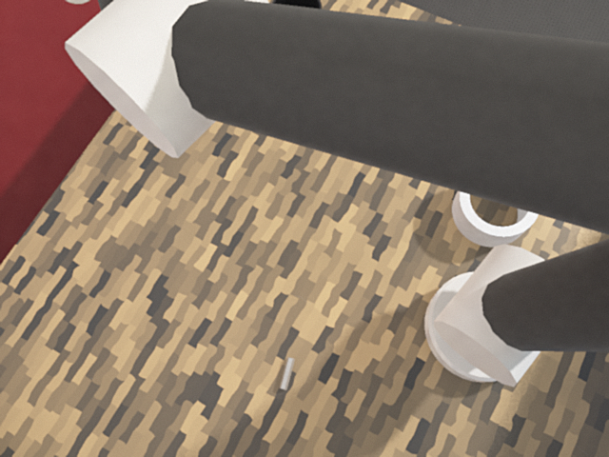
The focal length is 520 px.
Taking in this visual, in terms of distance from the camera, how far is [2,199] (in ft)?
3.33

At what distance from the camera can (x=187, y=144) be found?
362 millimetres

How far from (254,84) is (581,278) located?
0.25 meters

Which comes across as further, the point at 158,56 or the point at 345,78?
the point at 158,56

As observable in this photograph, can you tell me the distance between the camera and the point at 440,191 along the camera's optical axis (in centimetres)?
72.6

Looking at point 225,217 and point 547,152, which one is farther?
point 225,217

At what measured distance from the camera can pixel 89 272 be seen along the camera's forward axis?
2.364 feet

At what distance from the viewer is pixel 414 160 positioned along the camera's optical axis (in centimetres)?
25.0

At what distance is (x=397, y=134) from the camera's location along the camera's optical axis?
0.24 meters

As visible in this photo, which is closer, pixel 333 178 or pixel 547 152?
pixel 547 152

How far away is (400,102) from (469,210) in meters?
0.46

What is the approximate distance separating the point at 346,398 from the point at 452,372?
0.443 feet

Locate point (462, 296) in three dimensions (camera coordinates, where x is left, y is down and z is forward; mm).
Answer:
(-165, 71, 542)

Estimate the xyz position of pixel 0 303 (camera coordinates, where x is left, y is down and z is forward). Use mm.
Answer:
(419, 103, 714)

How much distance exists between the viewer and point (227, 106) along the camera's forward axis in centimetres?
31.0

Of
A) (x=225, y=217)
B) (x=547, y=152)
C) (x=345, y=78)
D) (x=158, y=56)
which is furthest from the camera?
(x=225, y=217)

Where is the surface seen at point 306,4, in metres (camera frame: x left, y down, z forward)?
(-0.003, -0.318, 0.737)

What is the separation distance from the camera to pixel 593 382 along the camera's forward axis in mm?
636

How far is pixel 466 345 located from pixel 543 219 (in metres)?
0.26

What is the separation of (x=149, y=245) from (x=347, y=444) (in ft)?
1.22

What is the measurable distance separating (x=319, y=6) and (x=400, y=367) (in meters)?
0.49

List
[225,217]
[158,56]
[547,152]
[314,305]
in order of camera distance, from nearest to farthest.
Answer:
[547,152] → [158,56] → [314,305] → [225,217]

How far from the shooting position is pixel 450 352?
62.4cm
